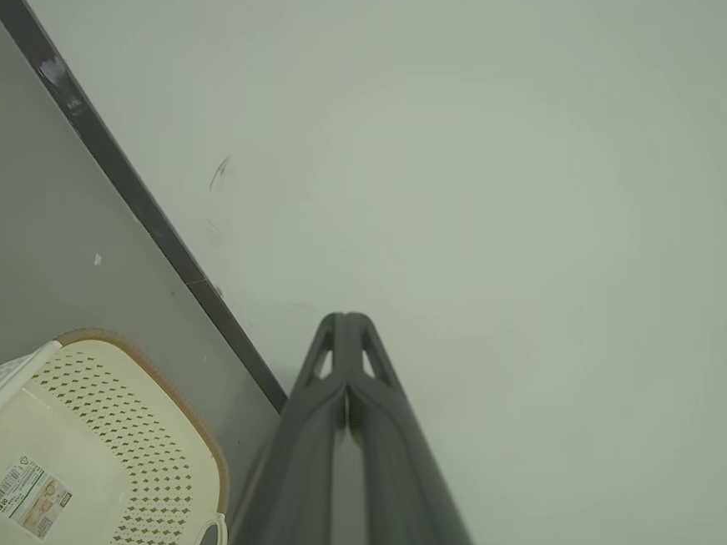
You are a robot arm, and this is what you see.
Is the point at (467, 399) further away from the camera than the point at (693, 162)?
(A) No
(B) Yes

B

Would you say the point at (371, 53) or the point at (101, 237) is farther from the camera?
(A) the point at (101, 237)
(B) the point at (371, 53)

A

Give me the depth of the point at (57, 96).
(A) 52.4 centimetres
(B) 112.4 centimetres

A

